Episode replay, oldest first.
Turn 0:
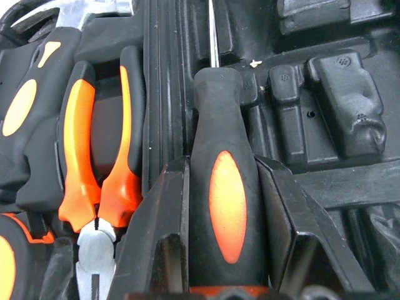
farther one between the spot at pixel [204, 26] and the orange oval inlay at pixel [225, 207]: the spot at pixel [204, 26]
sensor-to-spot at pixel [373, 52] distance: 0.109 m
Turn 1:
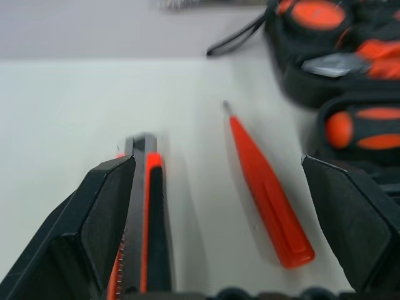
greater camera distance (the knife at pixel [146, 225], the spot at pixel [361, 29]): the spot at pixel [361, 29]
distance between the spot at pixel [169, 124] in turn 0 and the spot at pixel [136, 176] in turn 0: 0.027 m
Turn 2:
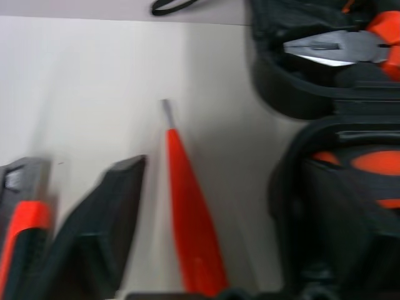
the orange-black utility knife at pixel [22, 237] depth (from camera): 0.092 m
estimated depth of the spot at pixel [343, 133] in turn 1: 0.150 m
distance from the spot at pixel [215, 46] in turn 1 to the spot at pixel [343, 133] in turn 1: 0.145 m
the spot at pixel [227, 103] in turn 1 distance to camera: 0.192 m
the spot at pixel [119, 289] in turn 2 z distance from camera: 0.068 m
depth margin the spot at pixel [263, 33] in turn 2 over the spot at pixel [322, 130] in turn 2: 0.028 m
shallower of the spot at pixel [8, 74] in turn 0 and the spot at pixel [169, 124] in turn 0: the spot at pixel [169, 124] in turn 0
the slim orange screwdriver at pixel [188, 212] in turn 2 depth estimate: 0.101 m
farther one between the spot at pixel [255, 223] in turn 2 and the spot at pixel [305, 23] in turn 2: the spot at pixel [305, 23] in turn 2
